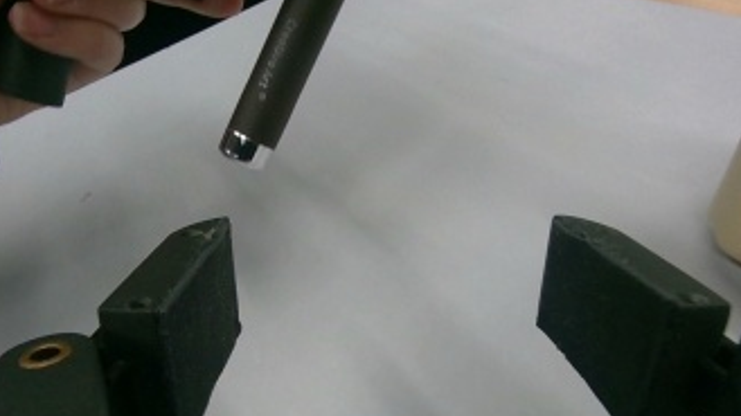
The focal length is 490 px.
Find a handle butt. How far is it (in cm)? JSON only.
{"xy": [25, 70], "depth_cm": 16.9}
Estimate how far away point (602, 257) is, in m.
0.09
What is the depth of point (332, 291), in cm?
21.3
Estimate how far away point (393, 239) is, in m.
0.23
